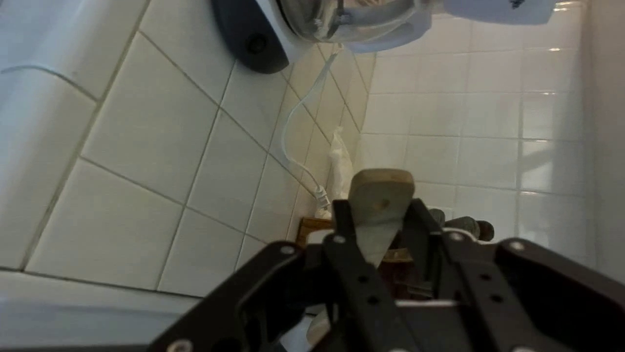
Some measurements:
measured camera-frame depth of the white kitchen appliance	38.5 centimeters
